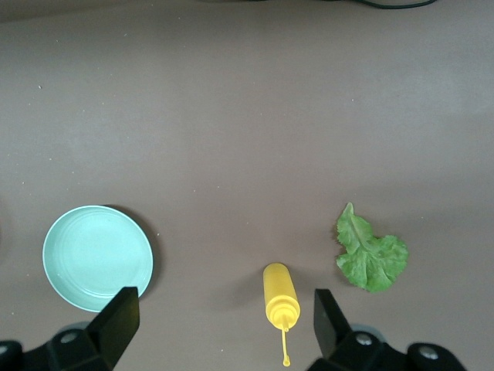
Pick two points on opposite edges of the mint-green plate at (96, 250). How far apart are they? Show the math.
Real size ≈ 19.5 cm
Edge pixels: (47, 275), (146, 237)
Size in pixels = √((146 − 47)² + (275 − 237)²) = 106 px
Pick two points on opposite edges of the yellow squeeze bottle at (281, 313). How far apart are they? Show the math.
Real size ≈ 4.6 cm
Edge pixels: (268, 318), (300, 308)
Size in pixels = √((300 − 268)² + (318 − 308)²) = 34 px
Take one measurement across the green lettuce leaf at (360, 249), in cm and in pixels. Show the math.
Real size ≈ 13.5 cm
Edge pixels: (338, 233), (396, 276)
Size in pixels = √((396 − 338)² + (276 − 233)²) = 72 px
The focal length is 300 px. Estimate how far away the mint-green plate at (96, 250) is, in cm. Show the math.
Distance from the camera = focal length × real size / size in pixels = 300 × 19.5 / 106 = 55.2 cm
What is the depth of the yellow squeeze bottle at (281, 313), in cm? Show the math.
Distance from the camera = focal length × real size / size in pixels = 300 × 4.6 / 34 = 40.6 cm
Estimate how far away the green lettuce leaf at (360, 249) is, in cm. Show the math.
Distance from the camera = focal length × real size / size in pixels = 300 × 13.5 / 72 = 56.2 cm
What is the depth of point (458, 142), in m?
0.515
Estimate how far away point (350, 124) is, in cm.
51.5
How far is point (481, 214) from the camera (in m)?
0.530
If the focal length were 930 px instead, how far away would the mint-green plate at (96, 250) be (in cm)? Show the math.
Distance from the camera = focal length × real size / size in pixels = 930 × 19.5 / 106 = 171.1 cm
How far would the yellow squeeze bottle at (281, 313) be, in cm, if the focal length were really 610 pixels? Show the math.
Distance from the camera = focal length × real size / size in pixels = 610 × 4.6 / 34 = 82.5 cm
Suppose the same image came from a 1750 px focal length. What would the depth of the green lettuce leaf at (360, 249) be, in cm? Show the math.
Distance from the camera = focal length × real size / size in pixels = 1750 × 13.5 / 72 = 328.1 cm
